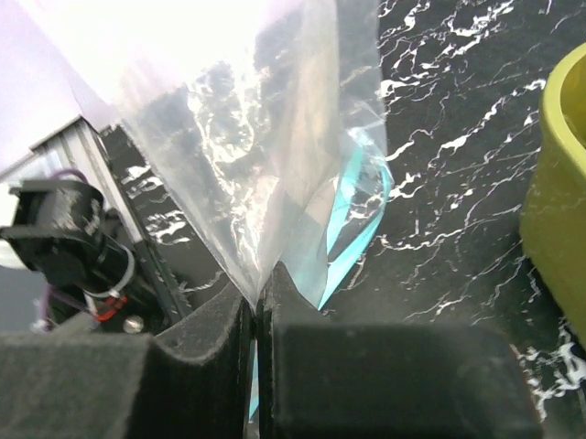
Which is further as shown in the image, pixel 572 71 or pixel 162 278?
pixel 162 278

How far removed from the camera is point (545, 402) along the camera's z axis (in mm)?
30

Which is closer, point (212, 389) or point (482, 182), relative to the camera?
point (212, 389)

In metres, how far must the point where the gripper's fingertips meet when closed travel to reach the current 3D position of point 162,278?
0.325

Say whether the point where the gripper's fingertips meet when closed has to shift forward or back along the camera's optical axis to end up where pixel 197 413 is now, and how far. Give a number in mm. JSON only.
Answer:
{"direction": "back", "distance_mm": 95}

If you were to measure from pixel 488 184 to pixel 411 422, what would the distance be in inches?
17.09

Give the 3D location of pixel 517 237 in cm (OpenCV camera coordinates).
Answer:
(21.2, 1.7, 37.9)

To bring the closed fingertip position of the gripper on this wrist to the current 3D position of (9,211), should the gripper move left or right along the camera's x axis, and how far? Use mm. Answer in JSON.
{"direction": "left", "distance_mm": 237}

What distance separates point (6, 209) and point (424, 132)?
436 millimetres

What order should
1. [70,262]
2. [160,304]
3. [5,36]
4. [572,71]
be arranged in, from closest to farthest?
1. [572,71]
2. [70,262]
3. [160,304]
4. [5,36]

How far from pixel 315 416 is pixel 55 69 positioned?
0.678 m

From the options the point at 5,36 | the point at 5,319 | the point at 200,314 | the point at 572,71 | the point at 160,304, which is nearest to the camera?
the point at 200,314

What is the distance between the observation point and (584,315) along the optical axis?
284mm

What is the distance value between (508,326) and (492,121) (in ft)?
0.778

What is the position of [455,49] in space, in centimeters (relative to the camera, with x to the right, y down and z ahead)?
(21.4, -22.4, 52.8)

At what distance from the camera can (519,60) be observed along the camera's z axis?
1.617 ft

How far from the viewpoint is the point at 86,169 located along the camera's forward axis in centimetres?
57.6

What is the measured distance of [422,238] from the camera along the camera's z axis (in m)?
0.400

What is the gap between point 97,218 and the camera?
1.225 feet

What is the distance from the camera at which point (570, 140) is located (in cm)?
22.7

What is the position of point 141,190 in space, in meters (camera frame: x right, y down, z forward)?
(-0.203, -0.039, 0.526)

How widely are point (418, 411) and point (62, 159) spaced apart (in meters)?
0.689

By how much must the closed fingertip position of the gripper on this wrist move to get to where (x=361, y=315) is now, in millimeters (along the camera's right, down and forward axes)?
(76, 72, 224)

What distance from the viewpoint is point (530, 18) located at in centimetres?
52.7

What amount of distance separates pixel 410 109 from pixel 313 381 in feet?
1.646

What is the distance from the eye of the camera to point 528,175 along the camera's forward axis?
16.13 inches

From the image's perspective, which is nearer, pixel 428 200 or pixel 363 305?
pixel 363 305
